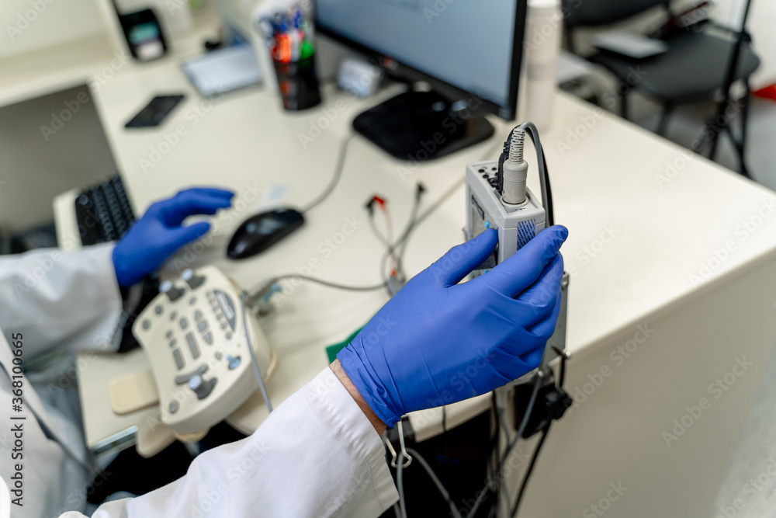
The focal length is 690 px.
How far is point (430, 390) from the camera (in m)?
0.514
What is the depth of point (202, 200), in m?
0.779
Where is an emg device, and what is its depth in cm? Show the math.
Position in the image: (512, 210)
Edges: (510, 133), (547, 362)
Apparent size = sqrt((547 - 510)**2 + (362 - 133)**2) = 232 px
Real size ~ 17.0 cm
Distance from the camera = focal length * real size / apparent size = 690 * 17.0 / 232 = 50.6 cm
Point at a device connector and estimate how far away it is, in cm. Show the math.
Position in the image: (515, 170)
Edges: (512, 204), (518, 128)
Apparent size = sqrt((518 - 512)**2 + (204 - 128)**2) = 76 px
Real size ~ 5.4 cm
Distance from the camera = focal length * real size / apparent size = 690 * 5.4 / 76 = 49.0 cm
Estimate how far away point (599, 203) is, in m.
0.748
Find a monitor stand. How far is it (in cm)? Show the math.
Position in the image: (421, 126)
Edges: (353, 123), (493, 128)
Apparent size = sqrt((493 - 353)**2 + (128 - 123)**2) = 140 px
Real size ~ 18.4 cm
Distance from the camera = focal length * real size / apparent size = 690 * 18.4 / 140 = 90.7 cm
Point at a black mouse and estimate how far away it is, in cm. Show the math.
Position in the image: (263, 231)
Edges: (226, 252), (300, 212)
Apparent size = sqrt((300 - 226)**2 + (252 - 212)**2) = 84 px
Real size ~ 9.2 cm
Distance from the camera = focal length * real size / apparent size = 690 * 9.2 / 84 = 75.6 cm
